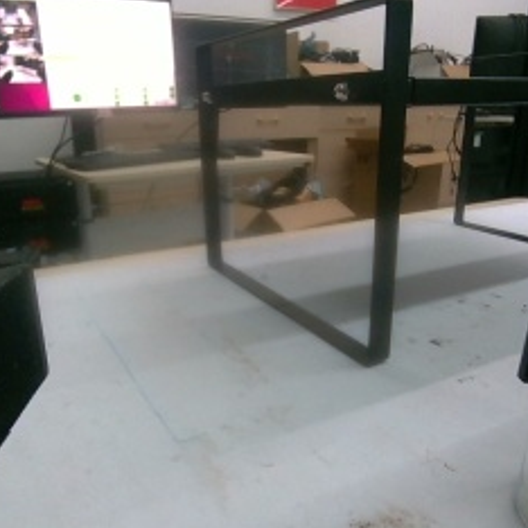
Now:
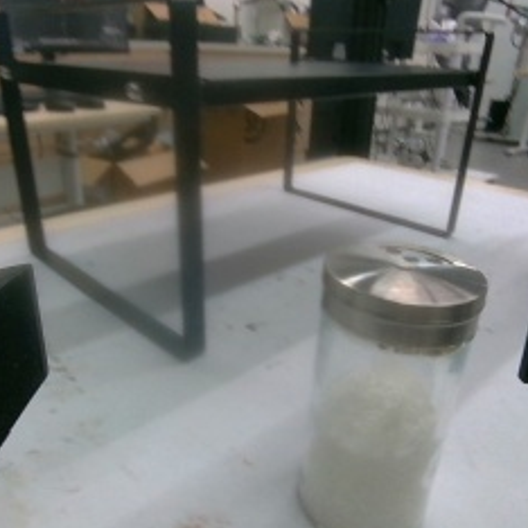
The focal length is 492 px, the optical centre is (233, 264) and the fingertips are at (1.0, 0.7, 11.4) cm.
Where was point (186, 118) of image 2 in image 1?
[392, 117]
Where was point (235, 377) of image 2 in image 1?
[425, 386]
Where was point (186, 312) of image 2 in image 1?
[373, 320]
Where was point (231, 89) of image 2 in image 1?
[436, 90]
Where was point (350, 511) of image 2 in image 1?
out of view
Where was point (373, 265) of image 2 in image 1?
out of view
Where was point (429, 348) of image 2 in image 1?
out of view
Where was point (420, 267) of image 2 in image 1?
out of view
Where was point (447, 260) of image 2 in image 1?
out of view
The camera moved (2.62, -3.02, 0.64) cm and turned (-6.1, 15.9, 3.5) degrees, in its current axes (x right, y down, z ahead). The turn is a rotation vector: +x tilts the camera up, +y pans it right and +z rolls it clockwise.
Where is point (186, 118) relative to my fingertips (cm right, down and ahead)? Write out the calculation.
Same point in image 1: (392, 117)
Lens distortion: small
With the camera's turn undone = (392, 117) rotated by (6.1, -15.9, -3.5) degrees = (243, 61)
Disparity in x = 243 - 186 = 57 px
Pixels from centre = 243 - 233 = 10 px
Depth = (focal length * move right - pixels from centre * move ahead) / disparity = (492 * 2.62 - 10 * 0.64) / 57 = (1289.04 - 6.4) / 57 = 1282.64 / 57 = 22.5 cm
Right of the camera = (x - centre x) * depth / focal length = (186 - 233) * 22.5 / 492 = -2.1 cm
Down from the camera = (y - centre y) * depth / focal length = (118 - 264) * 22.5 / 492 = -6.7 cm
Offset = (right, down, depth) - fingertips = (-2.1, -6.7, 22.5) - (1.0, 0.7, 11.4) = (-3.1, -7.4, 11.1) cm
Between the fingers? no
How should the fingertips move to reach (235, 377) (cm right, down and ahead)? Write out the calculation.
Same point in image 1: (425, 386)
Lens distortion: small
With the camera's turn undone = (425, 386) rotated by (6.1, -15.9, -3.5) degrees = (282, 318)
Disparity in y = 318 - 377 = -59 px
Pixels from centre = 318 - 264 = 54 px
Depth = (focal length * move down - pixels from centre * move ahead) / disparity = (492 * (-3.02) - 54 * 0.64) / (-59) = (-1485.84 - 34.56) / (-59) = -1520.4 / (-59) = 25.8 cm
Right of the camera = (x - centre x) * depth / focal length = (235 - 233) * 25.8 / 492 = 0.1 cm
Down from the camera = (y - centre y) * depth / focal length = (377 - 264) * 25.8 / 492 = 5.9 cm
Offset = (right, down, depth) - fingertips = (0.1, 5.9, 25.8) - (1.0, 0.7, 11.4) = (-0.9, 5.2, 14.4) cm
Between the fingers? no
